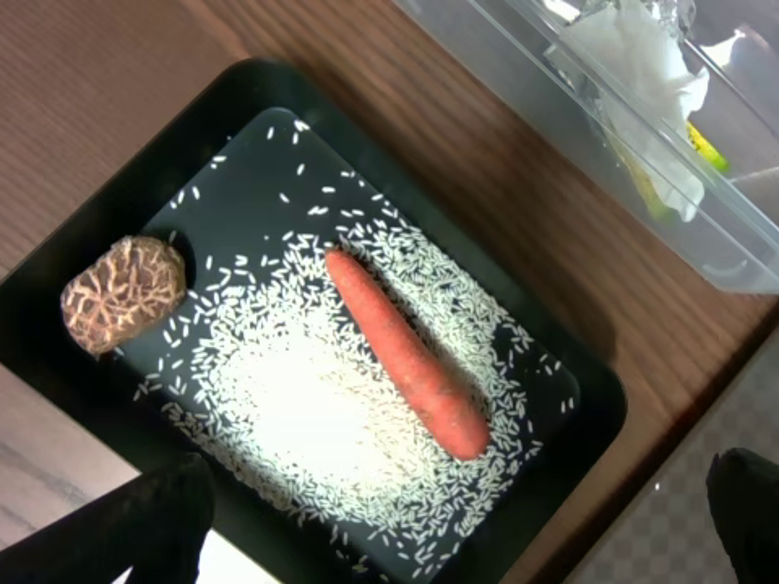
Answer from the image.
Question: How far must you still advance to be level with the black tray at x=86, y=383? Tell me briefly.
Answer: Looks like 14.7 cm.

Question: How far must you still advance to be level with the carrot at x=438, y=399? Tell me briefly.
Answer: Looks like 15.3 cm.

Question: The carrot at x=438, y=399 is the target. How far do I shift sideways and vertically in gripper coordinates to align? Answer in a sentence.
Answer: The gripper should go 1.1 cm to the left and 10.0 cm down.

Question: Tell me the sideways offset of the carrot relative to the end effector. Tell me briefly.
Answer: Approximately 1.1 cm to the left.

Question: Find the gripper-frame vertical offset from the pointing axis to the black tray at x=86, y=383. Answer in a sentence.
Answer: Shift 8.6 cm down.

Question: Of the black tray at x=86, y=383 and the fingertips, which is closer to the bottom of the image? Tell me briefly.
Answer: The fingertips are closer to the bottom edge than the black tray at x=86, y=383.

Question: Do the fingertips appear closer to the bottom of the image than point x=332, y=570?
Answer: No.

